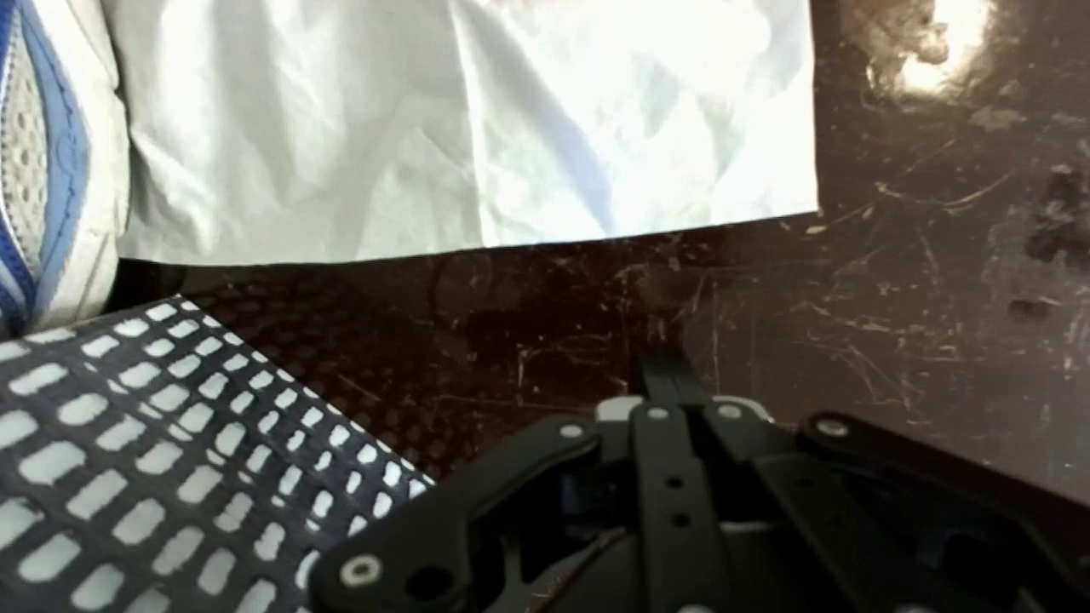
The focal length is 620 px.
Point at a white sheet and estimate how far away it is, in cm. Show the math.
Location: (364, 128)
Opposite edges: (131, 132), (812, 132)
Apparent size = 812 − 131 = 681 px
Physical size ≈ 19.3 cm
Distance from the camera = focal length × physical size / apparent size = 620 × 19.3 / 681 = 17.6 cm
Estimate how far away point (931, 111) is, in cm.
18.5
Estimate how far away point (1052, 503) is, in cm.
9.8
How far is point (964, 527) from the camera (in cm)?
10.0
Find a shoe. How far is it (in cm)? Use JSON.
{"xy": [62, 111], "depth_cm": 15.2}
